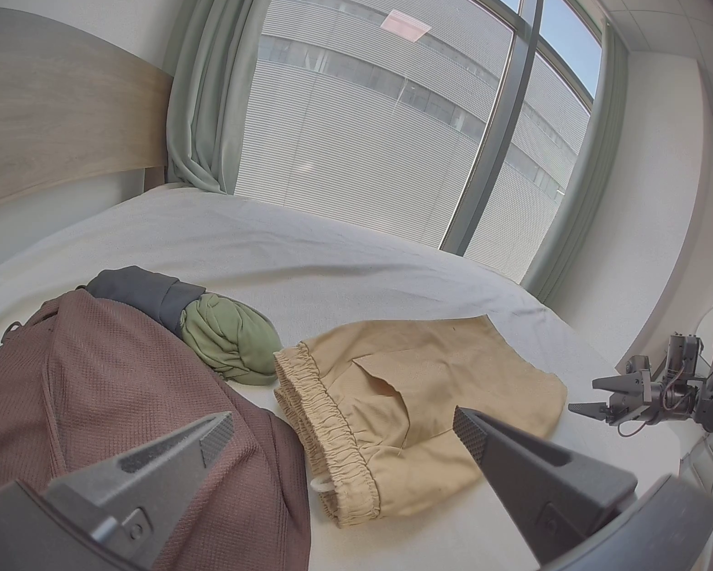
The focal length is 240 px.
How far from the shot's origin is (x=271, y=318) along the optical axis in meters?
0.319

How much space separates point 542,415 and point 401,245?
0.881 meters

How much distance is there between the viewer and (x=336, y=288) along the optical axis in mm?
463

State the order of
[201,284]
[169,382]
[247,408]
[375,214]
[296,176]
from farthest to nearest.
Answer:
[375,214] > [296,176] > [201,284] > [247,408] > [169,382]

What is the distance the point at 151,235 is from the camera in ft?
1.287

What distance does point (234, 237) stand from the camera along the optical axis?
518 mm

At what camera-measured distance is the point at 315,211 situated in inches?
47.54

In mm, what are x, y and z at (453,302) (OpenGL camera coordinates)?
(256, -44, -603)

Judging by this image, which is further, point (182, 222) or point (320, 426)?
point (182, 222)

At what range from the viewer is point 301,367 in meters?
0.204

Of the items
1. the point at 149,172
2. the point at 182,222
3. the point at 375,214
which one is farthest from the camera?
the point at 375,214

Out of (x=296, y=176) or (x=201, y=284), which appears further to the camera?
(x=296, y=176)

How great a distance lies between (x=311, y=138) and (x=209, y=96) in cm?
50.2

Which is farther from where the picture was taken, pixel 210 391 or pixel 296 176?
pixel 296 176

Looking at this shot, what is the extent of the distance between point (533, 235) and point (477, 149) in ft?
2.451

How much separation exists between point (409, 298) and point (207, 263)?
1.384 ft

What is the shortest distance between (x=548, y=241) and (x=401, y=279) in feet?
5.055

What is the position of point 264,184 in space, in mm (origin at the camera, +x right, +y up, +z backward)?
(-451, 509, -1074)

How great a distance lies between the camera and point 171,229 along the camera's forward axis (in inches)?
17.67

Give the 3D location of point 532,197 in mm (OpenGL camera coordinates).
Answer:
(1189, 596, -1346)

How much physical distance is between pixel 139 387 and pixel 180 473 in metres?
0.130

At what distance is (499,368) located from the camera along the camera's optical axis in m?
0.370

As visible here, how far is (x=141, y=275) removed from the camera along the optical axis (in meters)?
0.211
